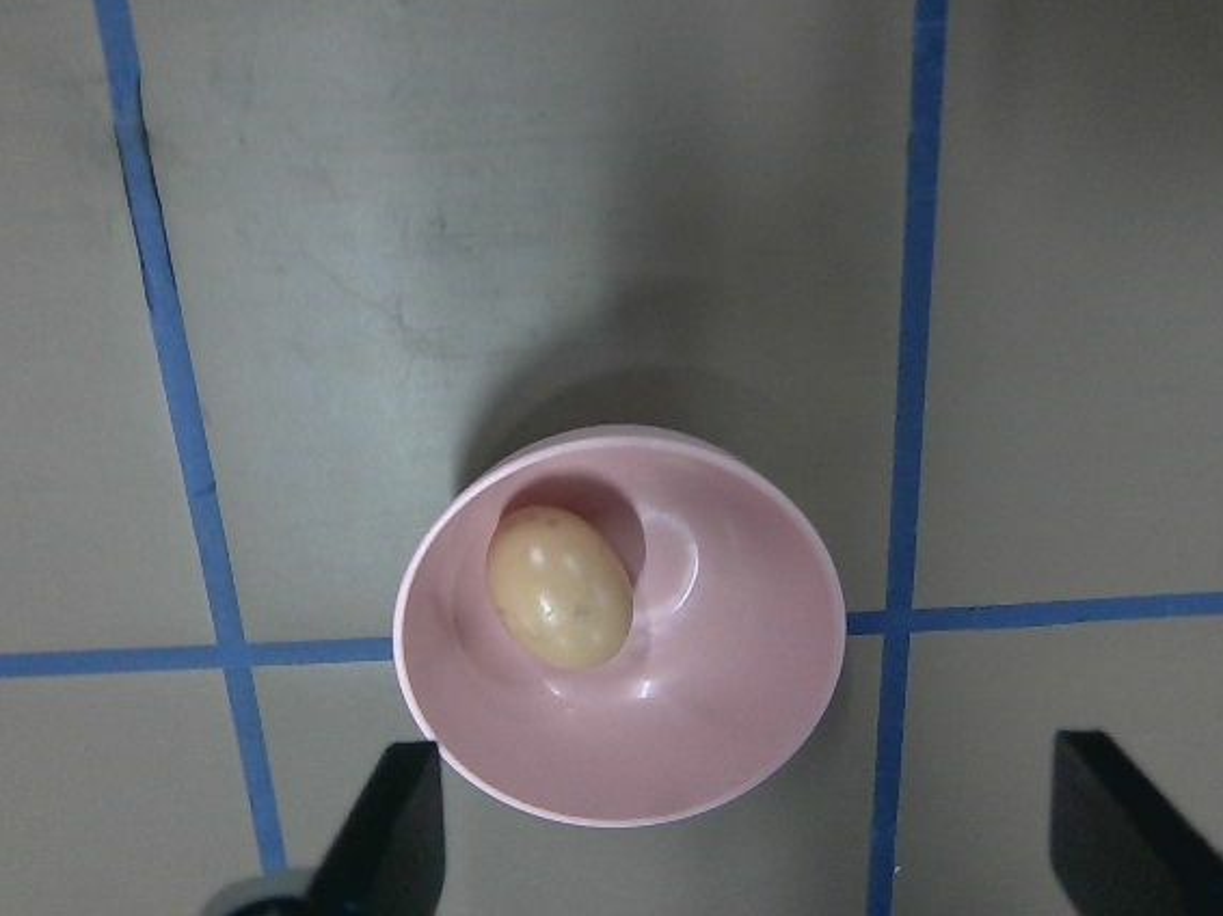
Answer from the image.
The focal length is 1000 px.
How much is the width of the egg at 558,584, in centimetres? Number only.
5.5
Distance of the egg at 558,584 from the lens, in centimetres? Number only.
31.9
